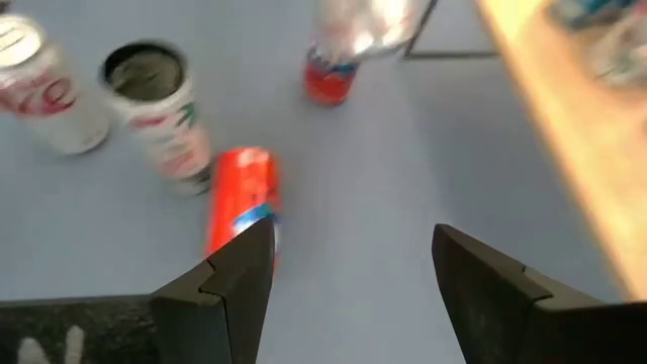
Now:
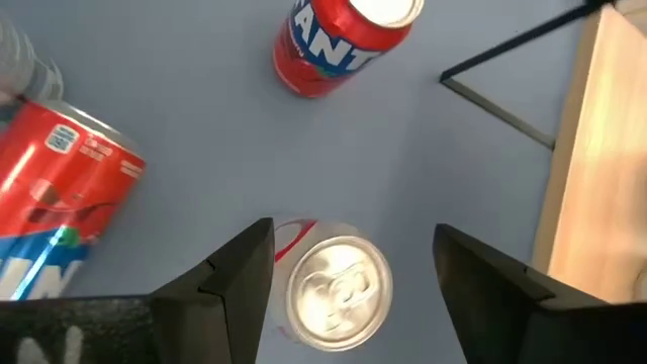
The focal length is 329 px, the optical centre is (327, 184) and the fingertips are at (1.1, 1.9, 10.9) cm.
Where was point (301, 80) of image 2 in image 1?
[330, 90]
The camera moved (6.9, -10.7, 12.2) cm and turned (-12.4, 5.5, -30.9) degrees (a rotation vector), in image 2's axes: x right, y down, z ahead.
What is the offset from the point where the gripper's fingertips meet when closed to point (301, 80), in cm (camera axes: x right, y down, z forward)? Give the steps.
In image 1: (330, 90)
Lens distortion: small
With the camera's turn undone = (330, 90) rotated by (12.4, -5.5, 30.9) degrees = (371, 19)
Shift in x = 371 − 301 = 70 px
Pixels from centre = 371 − 327 = 44 px
Depth = (focal length × move right − pixels from centre × move ahead) ÷ shift = (329 × 6.9 − 44 × 12.2) ÷ 70 = (2270.1 − 536.8) ÷ 70 = 1733.3 ÷ 70 = 24.8 cm
Right of the camera = (x − centre x) × depth ÷ focal length = (301 − 327) × 24.8 ÷ 329 = -2.0 cm
Down from the camera = (y − centre y) × depth ÷ focal length = (80 − 184) × 24.8 ÷ 329 = -7.8 cm
From the fingertips = (right, down, depth) − fingertips = (-2.0, -7.8, 24.8) − (1.1, 1.9, 10.9) = (-3.1, -9.7, 13.9) cm
Between the fingers? no
